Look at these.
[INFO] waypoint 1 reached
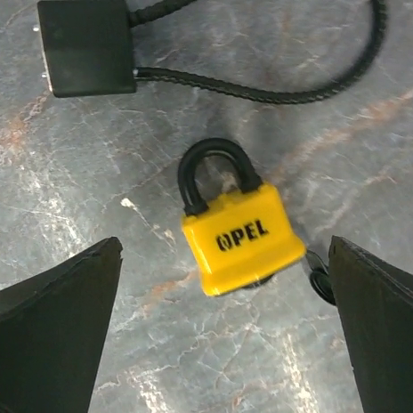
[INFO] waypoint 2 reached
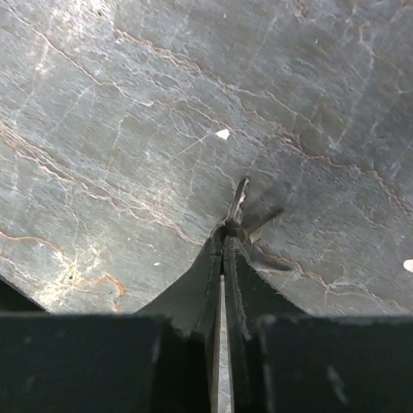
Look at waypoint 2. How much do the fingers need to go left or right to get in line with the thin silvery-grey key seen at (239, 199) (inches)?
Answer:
0.2 in to the right
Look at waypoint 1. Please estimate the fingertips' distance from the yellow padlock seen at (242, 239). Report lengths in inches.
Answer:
0.6 in
